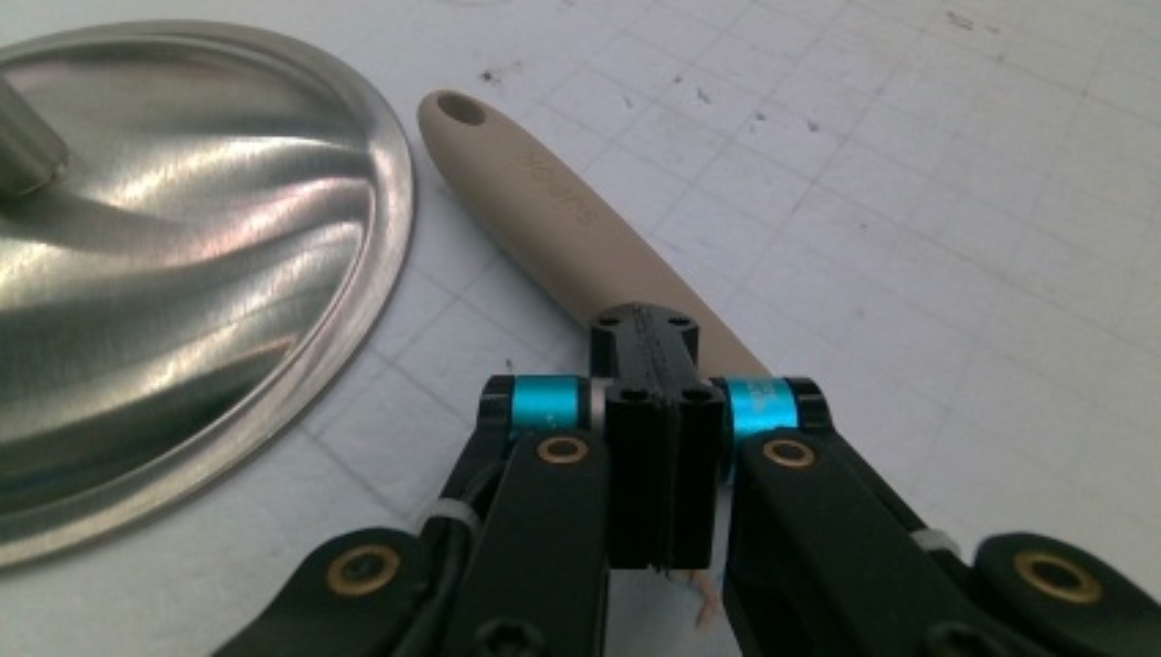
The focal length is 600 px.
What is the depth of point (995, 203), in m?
0.146
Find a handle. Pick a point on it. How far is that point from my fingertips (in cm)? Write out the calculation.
Where the fingertips would meet: at (631, 367), depth: about 11.4 cm
Handle: at (554, 225), depth: about 10.4 cm
Forward = object depth - fingertip depth = 10.4 - 11.4 = -1.0 cm
Right of the fingertips: about -1.4 cm
Down from the fingertips: about -2.5 cm
Distance = sqrt(forward^2 + right^2 + down^2) = sqrt((-1.0)^2 + (-1.4)^2 + (-2.5)^2) = 3.0 cm
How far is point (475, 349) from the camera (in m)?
0.121
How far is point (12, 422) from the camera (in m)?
0.104
